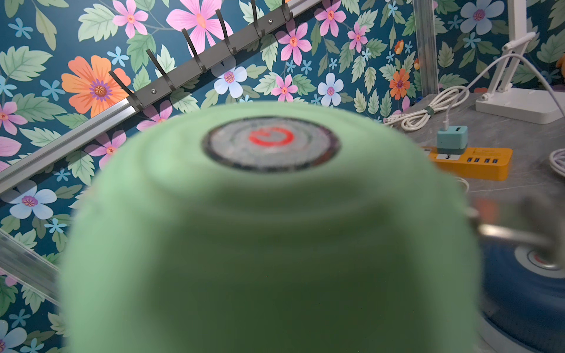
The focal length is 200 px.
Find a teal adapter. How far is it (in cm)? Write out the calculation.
Position in the image: (452, 138)
Endpoints: (452, 126), (452, 153)
Size in the image = 153 - 126 = 27 px
Physical size: about 5.0 cm
Distance = focal length * physical size / size in the image = 200 * 5.0 / 27 = 37.0 cm
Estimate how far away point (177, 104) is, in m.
0.462
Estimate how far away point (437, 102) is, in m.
0.548
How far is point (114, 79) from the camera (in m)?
0.407
